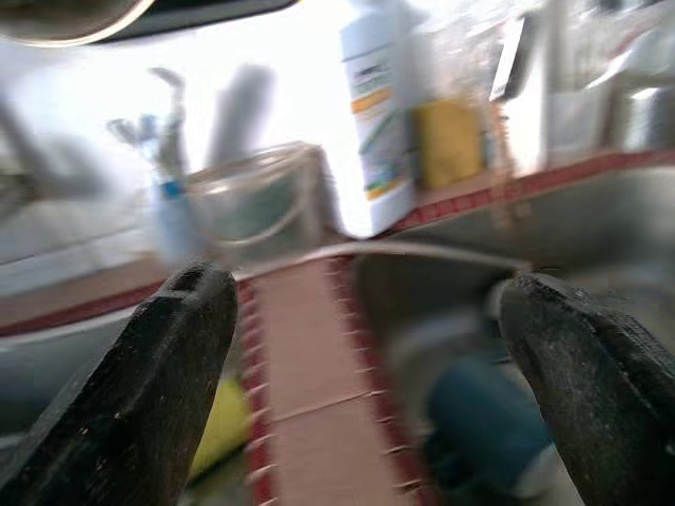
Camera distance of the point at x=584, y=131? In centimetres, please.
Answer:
The depth is 45.8 centimetres.
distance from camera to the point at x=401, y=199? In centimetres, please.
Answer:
Maybe 42.2 centimetres.
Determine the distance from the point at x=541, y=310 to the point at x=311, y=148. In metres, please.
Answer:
It comes to 0.336 metres.
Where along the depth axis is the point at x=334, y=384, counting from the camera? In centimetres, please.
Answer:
Depth: 28.0 centimetres.
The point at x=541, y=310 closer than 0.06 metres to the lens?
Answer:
no
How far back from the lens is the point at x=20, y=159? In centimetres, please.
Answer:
The point at x=20, y=159 sits about 41.4 centimetres away.
